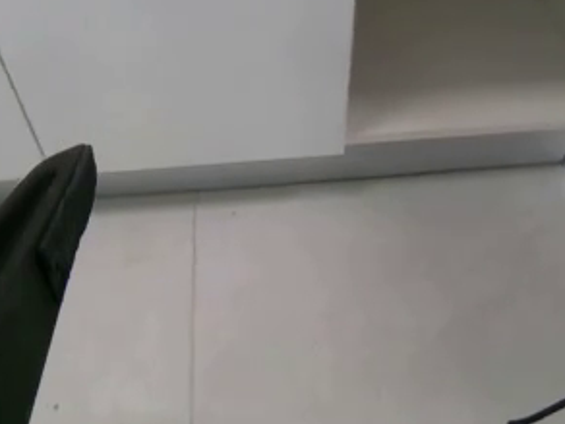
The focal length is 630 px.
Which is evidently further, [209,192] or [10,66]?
[209,192]

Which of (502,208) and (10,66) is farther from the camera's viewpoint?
(502,208)

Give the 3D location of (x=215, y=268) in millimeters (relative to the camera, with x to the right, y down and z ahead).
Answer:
(-90, 77, 870)

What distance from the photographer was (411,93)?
0.90 metres

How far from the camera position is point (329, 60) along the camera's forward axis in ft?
2.42

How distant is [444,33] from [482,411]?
57.0 cm

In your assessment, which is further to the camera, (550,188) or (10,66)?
(550,188)

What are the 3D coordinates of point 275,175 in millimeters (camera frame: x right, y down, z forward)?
(-8, -54, 943)

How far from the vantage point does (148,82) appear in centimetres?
73.0

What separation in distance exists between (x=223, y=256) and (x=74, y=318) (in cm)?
20.9

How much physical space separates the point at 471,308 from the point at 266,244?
289 mm

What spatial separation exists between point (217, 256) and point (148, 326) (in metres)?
0.14

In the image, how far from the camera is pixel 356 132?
857mm

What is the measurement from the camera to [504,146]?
941mm

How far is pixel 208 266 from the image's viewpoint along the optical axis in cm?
87.2

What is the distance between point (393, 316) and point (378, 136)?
0.24 m

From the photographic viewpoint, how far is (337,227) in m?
0.91

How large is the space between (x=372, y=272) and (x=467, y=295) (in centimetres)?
12.8

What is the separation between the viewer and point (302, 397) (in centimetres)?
75.3

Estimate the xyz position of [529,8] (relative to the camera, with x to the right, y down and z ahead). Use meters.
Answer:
(0.403, -0.331, 1.015)

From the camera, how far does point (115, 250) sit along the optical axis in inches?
35.11
